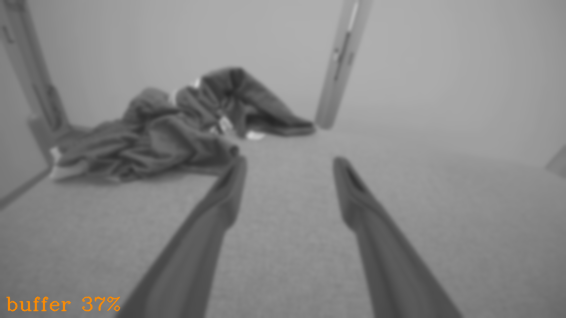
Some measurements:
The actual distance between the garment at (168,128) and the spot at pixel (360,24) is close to 24 in.
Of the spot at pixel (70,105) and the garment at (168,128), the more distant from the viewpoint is the spot at pixel (70,105).
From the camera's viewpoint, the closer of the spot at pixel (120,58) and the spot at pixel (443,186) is the spot at pixel (443,186).
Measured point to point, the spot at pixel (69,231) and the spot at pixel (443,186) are 19 in apart.
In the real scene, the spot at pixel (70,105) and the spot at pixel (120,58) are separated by 13 in, point to point.
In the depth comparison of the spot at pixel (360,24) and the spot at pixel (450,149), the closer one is the spot at pixel (360,24).
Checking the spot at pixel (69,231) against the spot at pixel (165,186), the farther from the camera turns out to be the spot at pixel (165,186).
